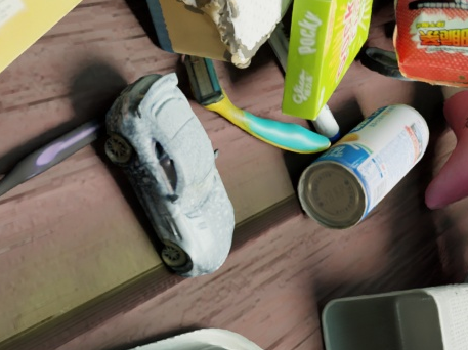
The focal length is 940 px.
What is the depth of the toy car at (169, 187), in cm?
52.3
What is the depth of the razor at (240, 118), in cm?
61.3
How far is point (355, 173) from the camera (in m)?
0.677
